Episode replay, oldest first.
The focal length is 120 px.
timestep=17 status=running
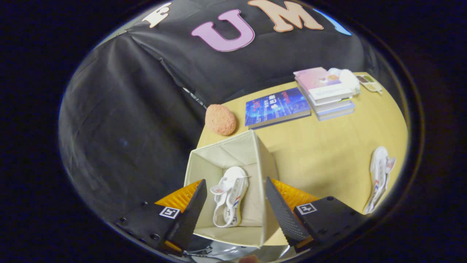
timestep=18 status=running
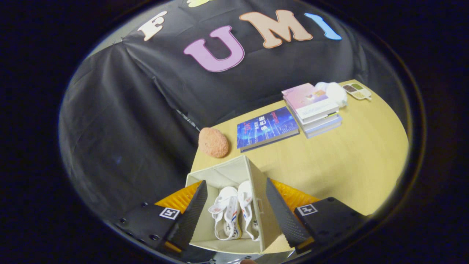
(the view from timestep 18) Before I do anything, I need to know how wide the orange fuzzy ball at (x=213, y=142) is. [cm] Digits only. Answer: 15.4
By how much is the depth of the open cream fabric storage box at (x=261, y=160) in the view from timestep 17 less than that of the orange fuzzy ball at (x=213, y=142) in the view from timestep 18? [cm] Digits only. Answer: 32.1
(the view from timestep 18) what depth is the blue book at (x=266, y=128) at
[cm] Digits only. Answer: 49.4
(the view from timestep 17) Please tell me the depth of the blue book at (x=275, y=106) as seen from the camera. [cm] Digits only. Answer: 44.7
